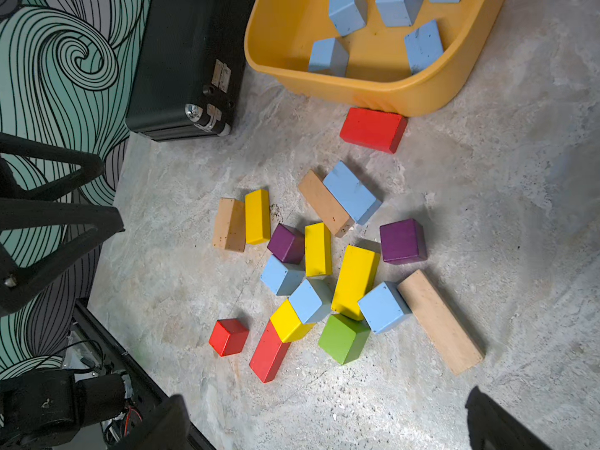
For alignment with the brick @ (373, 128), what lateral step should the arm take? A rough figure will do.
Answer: right: 48 millimeters
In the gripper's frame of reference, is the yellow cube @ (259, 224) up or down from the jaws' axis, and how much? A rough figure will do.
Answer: down: 39 millimeters
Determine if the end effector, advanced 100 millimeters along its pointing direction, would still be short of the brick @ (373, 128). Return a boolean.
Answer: true
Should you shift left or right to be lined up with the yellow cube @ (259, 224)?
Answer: left
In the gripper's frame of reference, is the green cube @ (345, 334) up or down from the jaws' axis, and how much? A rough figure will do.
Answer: down: 81 millimeters
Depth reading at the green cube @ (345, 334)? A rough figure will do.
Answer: 242 millimeters
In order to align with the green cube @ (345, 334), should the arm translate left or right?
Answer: right
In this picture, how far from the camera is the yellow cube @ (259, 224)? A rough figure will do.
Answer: 338 millimeters
